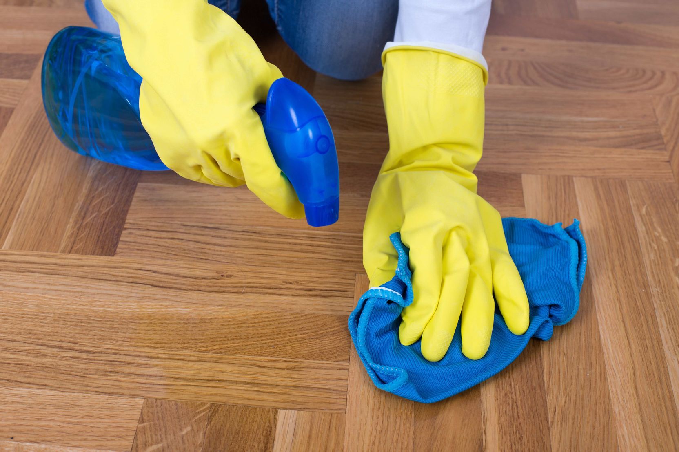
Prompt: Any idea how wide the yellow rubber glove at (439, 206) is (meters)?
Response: Best guess: 0.107 meters.

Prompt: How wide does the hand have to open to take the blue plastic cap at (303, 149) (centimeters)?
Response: Just about 4.4 centimeters.

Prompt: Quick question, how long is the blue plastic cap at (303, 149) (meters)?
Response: Around 0.109 meters long.

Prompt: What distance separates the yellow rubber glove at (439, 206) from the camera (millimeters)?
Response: 680 millimeters from the camera.

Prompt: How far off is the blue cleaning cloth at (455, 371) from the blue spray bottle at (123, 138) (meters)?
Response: Close to 0.357 meters.

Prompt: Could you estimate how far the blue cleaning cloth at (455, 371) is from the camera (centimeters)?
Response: About 66.7 centimeters.

